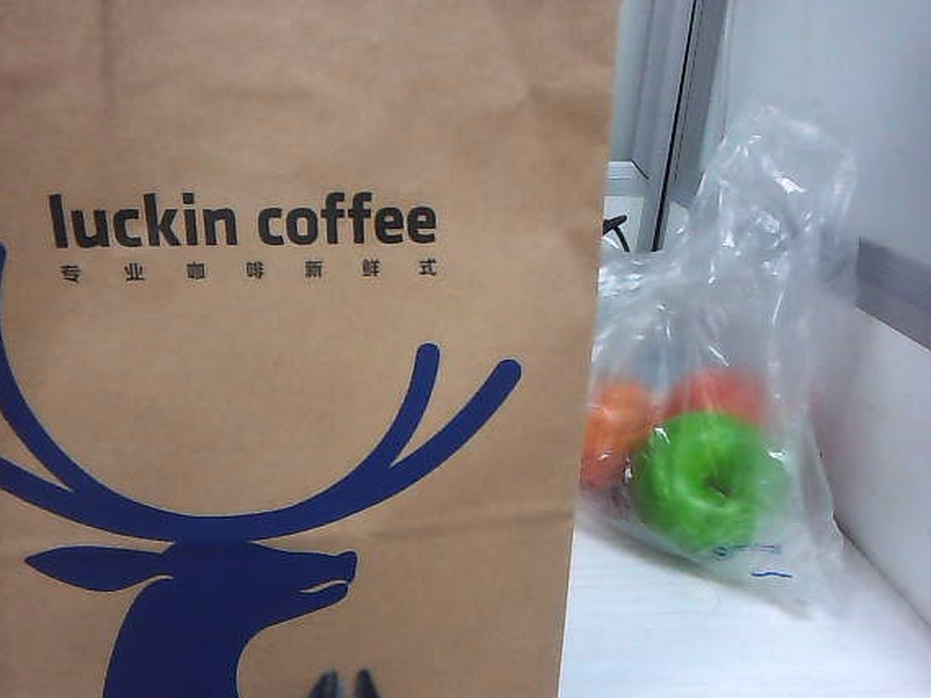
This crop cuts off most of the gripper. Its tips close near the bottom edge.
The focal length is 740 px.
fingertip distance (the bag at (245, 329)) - 142 millimetres
